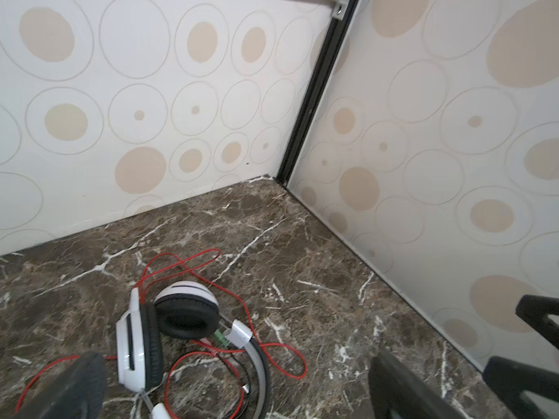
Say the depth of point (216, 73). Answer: 50.0 cm.
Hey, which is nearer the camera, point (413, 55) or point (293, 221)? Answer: Point (413, 55).
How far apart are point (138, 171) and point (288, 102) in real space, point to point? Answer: 39.5 cm.
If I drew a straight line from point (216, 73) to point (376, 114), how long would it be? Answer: 35.5 cm.
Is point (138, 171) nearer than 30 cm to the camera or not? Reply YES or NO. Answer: NO.
